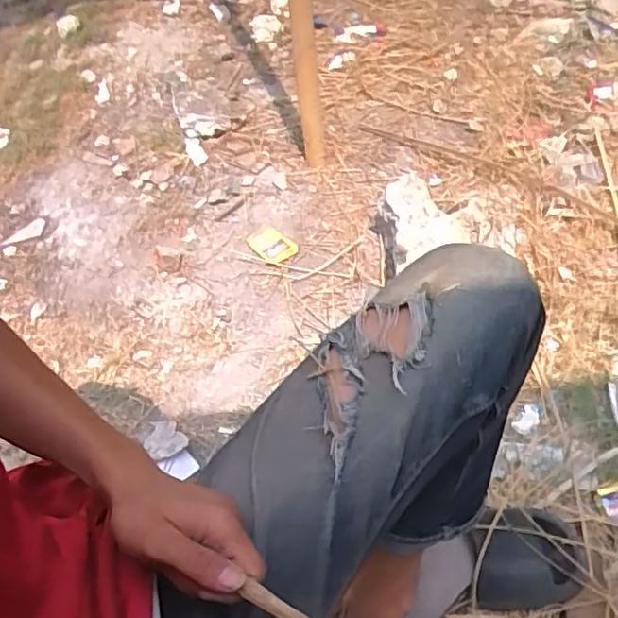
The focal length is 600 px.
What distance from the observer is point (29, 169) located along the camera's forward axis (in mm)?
1331

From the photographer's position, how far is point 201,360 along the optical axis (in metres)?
1.061

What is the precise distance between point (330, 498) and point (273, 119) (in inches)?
44.26

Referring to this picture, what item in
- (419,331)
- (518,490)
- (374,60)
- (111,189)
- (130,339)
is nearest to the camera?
(419,331)

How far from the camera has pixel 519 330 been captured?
451 mm

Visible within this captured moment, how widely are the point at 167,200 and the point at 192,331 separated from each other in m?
0.349

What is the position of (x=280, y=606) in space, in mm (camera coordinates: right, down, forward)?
(-19, 194, 391)

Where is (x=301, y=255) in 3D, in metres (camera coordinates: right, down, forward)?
(-0.014, -0.106, 1.187)

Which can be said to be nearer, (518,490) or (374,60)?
(518,490)

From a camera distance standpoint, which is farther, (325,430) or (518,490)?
(518,490)

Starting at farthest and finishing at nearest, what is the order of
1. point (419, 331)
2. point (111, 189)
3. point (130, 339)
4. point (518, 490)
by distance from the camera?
point (111, 189)
point (130, 339)
point (518, 490)
point (419, 331)

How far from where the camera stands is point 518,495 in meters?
0.844

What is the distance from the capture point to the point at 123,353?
41.87 inches

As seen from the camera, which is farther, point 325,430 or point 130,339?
point 130,339

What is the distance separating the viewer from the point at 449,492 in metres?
0.573

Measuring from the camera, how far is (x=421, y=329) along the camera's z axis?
455mm

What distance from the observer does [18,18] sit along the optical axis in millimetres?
1744

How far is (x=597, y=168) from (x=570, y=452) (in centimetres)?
64.9

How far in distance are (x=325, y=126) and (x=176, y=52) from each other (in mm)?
514

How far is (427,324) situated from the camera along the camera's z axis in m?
0.456

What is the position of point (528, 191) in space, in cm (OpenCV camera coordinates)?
(43.9, -23.5, 119.6)

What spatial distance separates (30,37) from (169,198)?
0.807 m

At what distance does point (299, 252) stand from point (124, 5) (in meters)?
1.030
